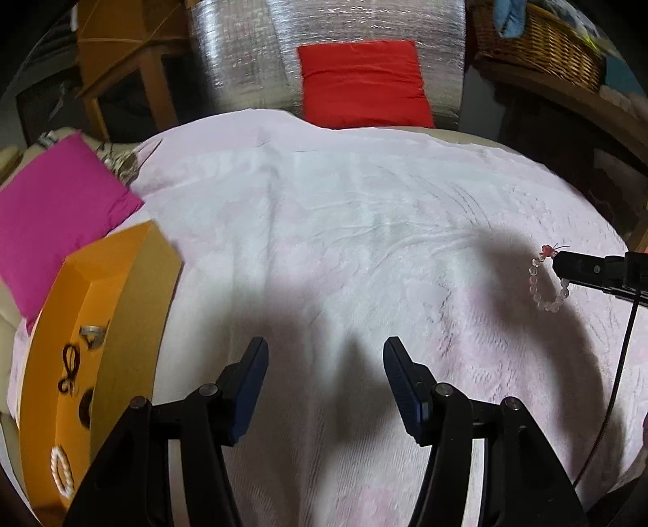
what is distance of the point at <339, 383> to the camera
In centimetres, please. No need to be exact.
15 cm
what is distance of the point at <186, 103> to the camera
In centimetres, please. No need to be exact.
66 cm
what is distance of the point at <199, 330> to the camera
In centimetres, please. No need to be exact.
19 cm
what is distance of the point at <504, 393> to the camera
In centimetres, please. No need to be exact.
13 cm
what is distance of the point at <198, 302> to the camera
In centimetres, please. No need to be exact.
21 cm
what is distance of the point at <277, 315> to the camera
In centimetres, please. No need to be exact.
19 cm
